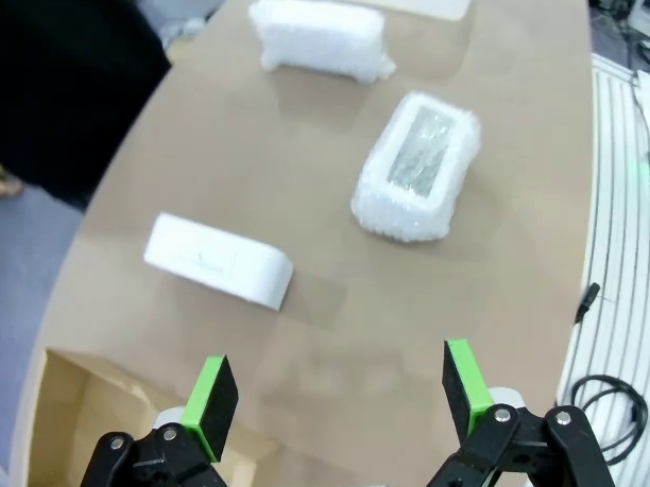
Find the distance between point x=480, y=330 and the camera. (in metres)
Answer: About 0.351 m.
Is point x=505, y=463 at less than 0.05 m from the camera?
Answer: no
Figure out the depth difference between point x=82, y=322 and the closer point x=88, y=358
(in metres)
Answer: 0.053 m behind.
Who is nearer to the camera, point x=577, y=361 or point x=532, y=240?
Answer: Point x=532, y=240, I think.
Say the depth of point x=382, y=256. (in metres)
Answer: Close to 0.387 m.
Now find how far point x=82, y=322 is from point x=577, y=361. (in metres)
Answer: Around 0.655 m, point to point.
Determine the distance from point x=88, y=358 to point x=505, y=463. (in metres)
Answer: approx 0.407 m
